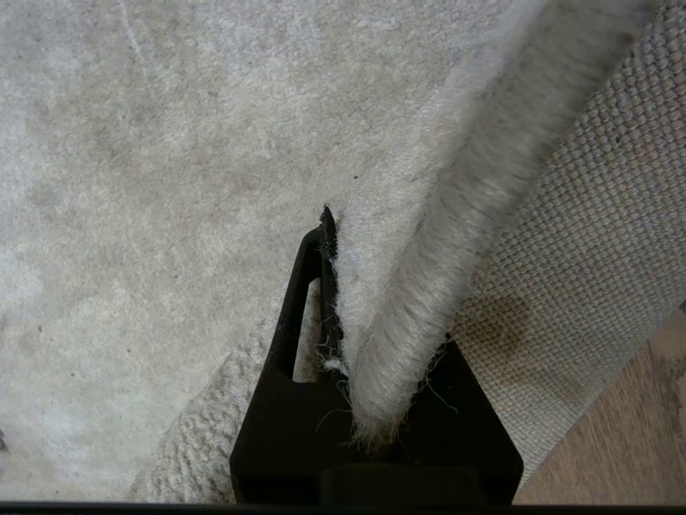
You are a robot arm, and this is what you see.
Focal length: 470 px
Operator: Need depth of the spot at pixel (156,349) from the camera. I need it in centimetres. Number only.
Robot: 37.9
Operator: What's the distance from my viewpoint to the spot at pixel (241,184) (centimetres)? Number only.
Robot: 29.6
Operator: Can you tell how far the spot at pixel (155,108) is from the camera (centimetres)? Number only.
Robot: 28.4
